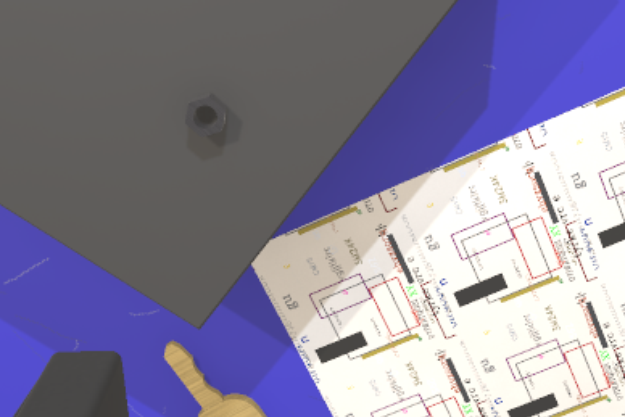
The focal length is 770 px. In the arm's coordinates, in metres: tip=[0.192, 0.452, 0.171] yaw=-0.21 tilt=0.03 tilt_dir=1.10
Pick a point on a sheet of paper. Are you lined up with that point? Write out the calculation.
Sheet of paper: pixel (588, 295)
Spot straight below the gripper: (356, 94)
Error right in the image ~ 0.081 m
Error up in the image ~ -0.075 m
Image right, in the arm's axes = (cos(yaw), sin(yaw)) = (cos(-0.21), sin(-0.21)) = (0.978, -0.208)
Image up, in the arm's axes = (-sin(yaw), cos(yaw)) = (0.208, 0.978)
Move = error right * image right + error up * image up = 0.081 * (0.978, -0.208) + (-0.075) * (0.208, 0.978) = (0.064, -0.090) m
New position = tip + move = (0.192, 0.452) + (0.064, -0.090) = (0.256, 0.362) m
Length of the move = sqrt(0.064**2 + (-0.090)**2) = 0.110 m
Lined up (within 0.02 m)? 0.110 >= 0.02, so no
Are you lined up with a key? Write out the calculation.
Key: pixel (219, 412)
Spot straight below the gripper: (356, 94)
Error right in the image ~ -0.052 m
Error up in the image ~ -0.116 m
Image right, in the arm's axes = (cos(yaw), sin(yaw)) = (cos(-0.21), sin(-0.21)) = (0.978, -0.208)
Image up, in the arm's axes = (-sin(yaw), cos(yaw)) = (0.208, 0.978)
Move = error right * image right + error up * image up = -0.052 * (0.978, -0.208) + (-0.116) * (0.208, 0.978) = (-0.075, -0.103) m
New position = tip + move = (0.192, 0.452) + (-0.075, -0.103) = (0.117, 0.349) m
Length of the move = sqrt((-0.075)**2 + (-0.103)**2) = 0.127 m
Lined up (within 0.02 m)? 0.127 >= 0.02, so no
